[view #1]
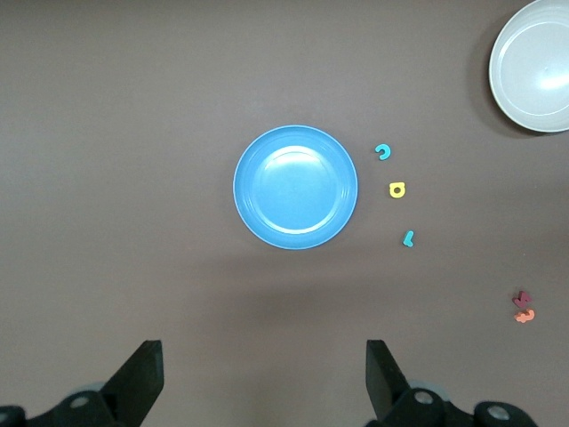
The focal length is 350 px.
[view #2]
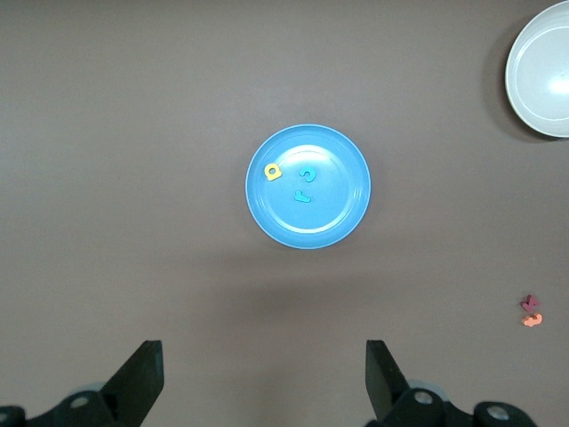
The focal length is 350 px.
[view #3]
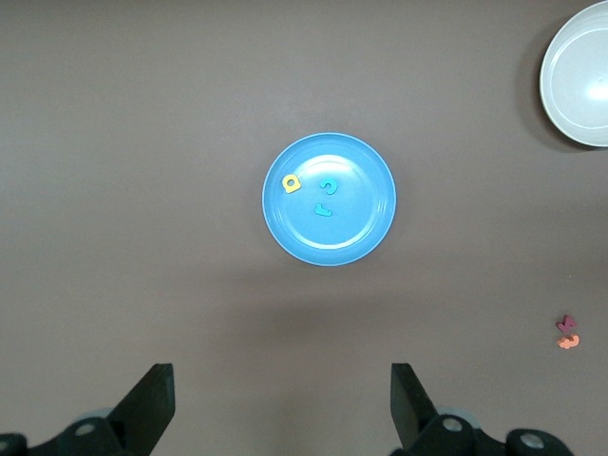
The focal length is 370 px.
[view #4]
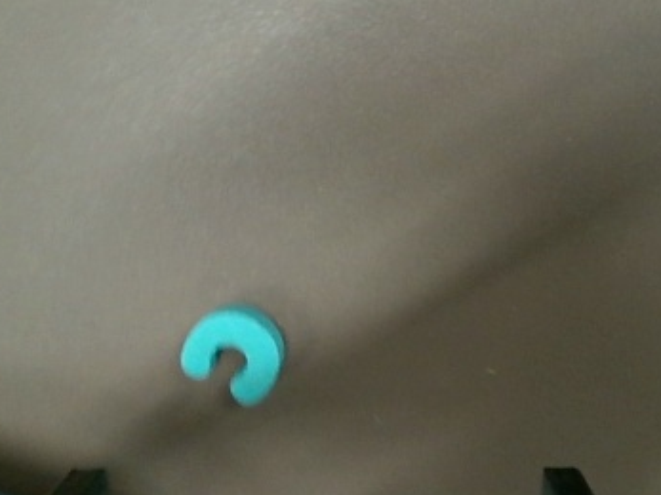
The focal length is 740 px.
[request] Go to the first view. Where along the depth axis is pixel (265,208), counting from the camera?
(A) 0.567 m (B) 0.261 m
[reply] (A)
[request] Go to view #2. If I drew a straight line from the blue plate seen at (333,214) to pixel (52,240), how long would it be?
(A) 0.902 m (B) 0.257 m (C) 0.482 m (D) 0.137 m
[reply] (C)
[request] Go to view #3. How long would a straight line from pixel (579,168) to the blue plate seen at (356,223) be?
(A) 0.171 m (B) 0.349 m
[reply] (B)
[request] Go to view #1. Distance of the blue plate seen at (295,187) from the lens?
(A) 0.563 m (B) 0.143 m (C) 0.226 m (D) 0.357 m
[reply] (A)
